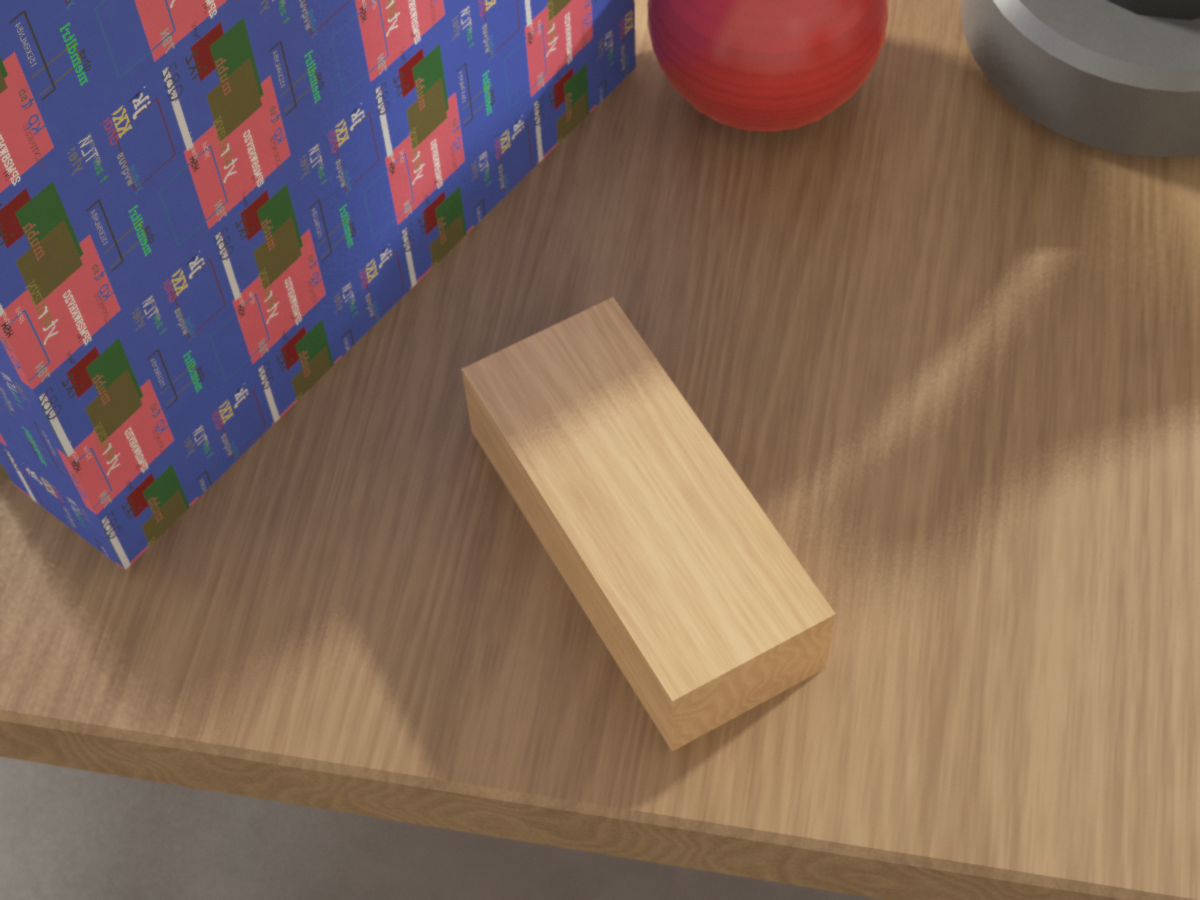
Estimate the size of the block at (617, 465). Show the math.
True span ≈ 10.7 cm
Opposite edges: (535, 334), (764, 700)
Span in the image = √((764 − 535)² + (700 − 334)²) = 432 px
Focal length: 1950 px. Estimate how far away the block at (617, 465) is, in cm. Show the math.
Depth = focal length × true span / span in the image = 1950 × 10.7 / 432 = 48.3 cm
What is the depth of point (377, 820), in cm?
126.8
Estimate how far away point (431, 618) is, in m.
0.480
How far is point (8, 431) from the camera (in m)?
0.462
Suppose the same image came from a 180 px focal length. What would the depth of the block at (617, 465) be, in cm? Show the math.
Depth = focal length × true span / span in the image = 180 × 10.7 / 432 = 4.5 cm
